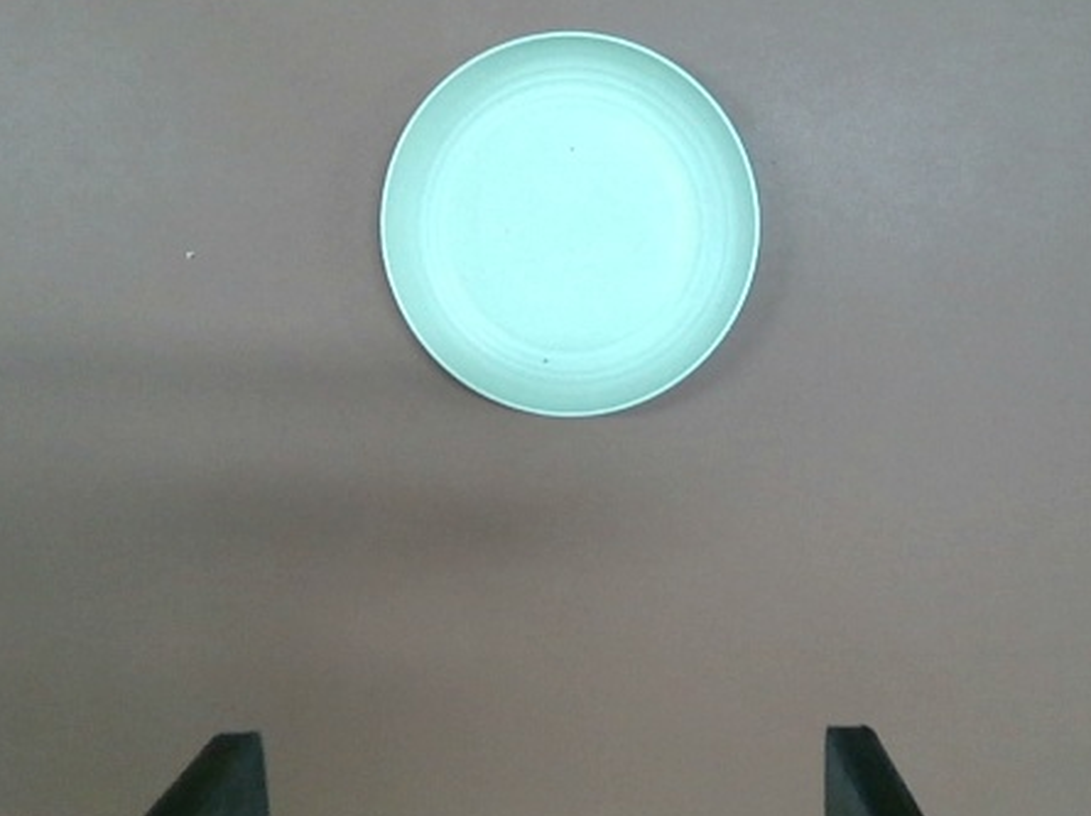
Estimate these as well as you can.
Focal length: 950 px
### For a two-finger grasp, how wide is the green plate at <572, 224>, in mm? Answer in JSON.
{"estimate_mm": 225}

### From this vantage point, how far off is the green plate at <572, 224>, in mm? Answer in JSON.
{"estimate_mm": 577}

